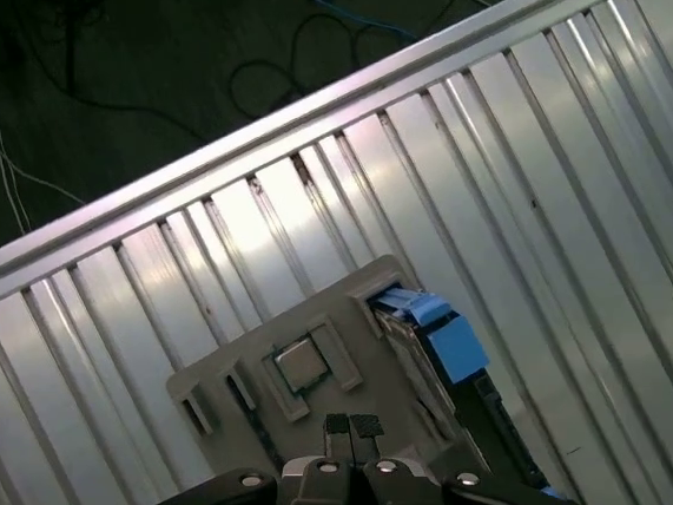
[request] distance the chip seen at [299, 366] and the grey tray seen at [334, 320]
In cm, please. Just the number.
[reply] 4.4
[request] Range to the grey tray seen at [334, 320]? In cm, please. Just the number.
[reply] 36.8
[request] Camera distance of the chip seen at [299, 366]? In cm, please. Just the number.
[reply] 35.7
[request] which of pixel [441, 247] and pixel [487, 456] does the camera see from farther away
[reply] pixel [441, 247]
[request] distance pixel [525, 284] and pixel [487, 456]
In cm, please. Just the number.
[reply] 20.0
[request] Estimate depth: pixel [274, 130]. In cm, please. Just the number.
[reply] 38.0
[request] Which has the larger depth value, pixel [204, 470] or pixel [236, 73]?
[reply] pixel [236, 73]
